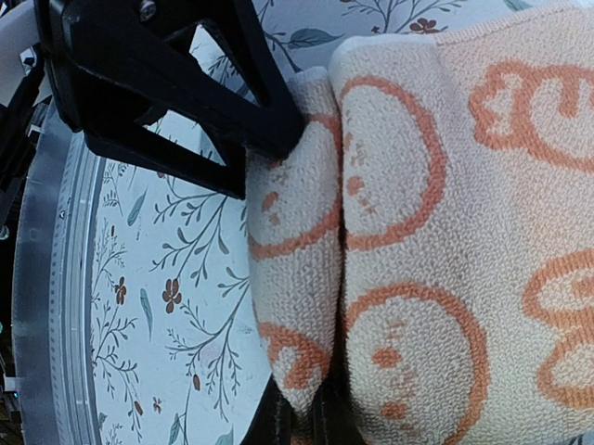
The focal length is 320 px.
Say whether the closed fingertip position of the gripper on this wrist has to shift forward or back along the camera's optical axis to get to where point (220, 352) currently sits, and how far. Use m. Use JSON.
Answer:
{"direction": "forward", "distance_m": 0.038}

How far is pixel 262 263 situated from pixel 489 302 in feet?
0.202

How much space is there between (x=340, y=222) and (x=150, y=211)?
0.143 metres

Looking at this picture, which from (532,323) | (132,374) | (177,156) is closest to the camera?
(532,323)

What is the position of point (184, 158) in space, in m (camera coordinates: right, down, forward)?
(-0.046, -0.025, 0.121)

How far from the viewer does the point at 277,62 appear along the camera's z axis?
0.149 meters

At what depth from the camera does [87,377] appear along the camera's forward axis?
0.675 feet

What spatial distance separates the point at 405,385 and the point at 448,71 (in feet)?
0.300

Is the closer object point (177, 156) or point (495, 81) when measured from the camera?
point (495, 81)

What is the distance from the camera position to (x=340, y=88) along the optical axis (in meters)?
0.090

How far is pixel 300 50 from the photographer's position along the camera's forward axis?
0.142m

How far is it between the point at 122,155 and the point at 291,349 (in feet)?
0.338

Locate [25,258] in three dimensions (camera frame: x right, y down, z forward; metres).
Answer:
(-0.462, 0.064, 0.395)

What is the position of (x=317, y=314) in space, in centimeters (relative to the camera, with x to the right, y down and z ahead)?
(0.5, 2.4, 7.7)

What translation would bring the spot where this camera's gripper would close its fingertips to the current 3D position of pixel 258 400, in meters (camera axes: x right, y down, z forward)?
(-0.018, 0.022, 0.023)

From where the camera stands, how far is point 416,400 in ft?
0.213

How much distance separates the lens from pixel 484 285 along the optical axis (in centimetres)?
6.9

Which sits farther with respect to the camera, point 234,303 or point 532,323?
point 234,303

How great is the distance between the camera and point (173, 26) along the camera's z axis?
0.084 meters

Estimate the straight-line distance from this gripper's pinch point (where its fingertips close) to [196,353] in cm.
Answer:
7.0

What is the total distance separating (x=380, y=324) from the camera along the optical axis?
71 mm

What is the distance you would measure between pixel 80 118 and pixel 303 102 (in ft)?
0.295

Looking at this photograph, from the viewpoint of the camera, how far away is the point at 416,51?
8.5 cm

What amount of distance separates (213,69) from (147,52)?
0.402 ft

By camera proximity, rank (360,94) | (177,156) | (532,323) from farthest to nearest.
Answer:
(177,156), (360,94), (532,323)

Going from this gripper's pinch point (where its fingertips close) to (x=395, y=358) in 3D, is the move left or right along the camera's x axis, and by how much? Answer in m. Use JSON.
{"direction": "right", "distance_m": 0.022}
